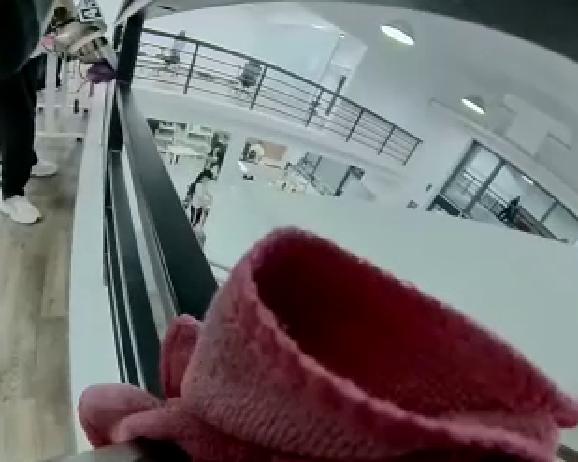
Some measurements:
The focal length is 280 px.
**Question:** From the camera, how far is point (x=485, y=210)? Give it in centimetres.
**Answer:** approximately 686.7 cm

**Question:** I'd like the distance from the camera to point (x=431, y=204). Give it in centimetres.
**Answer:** approximately 802.9 cm

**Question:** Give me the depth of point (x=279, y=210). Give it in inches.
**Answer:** approximately 109.8 in

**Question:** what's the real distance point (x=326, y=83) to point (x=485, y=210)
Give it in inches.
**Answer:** approximately 196.9 in

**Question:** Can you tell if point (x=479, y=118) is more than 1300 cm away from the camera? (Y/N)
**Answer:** N

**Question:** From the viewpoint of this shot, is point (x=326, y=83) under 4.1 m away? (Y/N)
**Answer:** N

